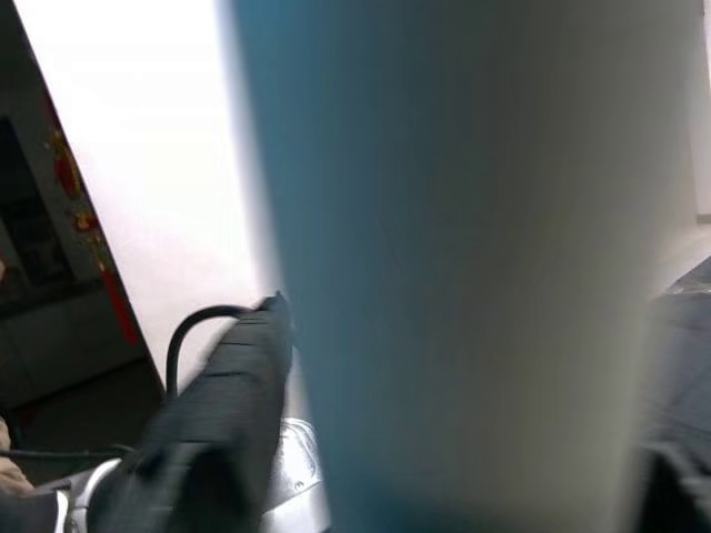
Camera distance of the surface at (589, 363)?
82 millimeters.
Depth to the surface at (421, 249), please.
62 millimeters.
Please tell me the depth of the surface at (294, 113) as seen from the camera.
63 millimeters.
